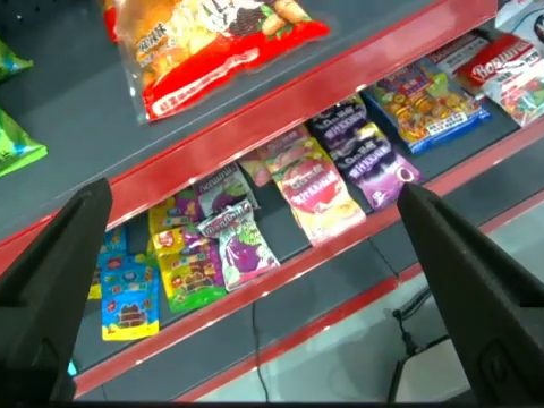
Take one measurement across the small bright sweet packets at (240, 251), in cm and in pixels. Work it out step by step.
Real span: about 13.4 cm
Edges: (222, 213), (253, 277)
Span in pixels = sqrt((253 - 222)^2 + (277 - 213)^2) = 71 px
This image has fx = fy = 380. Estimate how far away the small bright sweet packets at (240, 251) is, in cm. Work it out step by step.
Depth = focal length * real span / span in pixels = 380 * 13.4 / 71 = 71.7 cm
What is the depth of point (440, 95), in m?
0.717
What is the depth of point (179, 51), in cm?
31.5
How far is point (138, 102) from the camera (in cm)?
33.9
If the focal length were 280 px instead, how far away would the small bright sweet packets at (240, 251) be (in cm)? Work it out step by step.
Depth = focal length * real span / span in pixels = 280 * 13.4 / 71 = 52.8 cm
